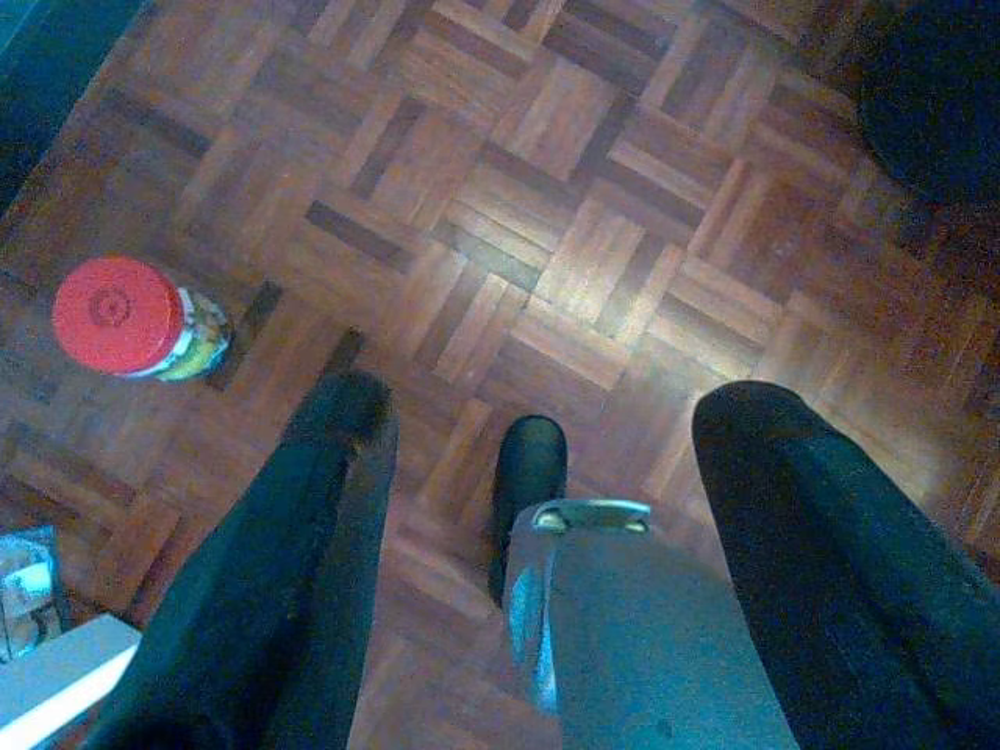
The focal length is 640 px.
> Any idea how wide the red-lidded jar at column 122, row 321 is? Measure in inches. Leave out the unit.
3.6
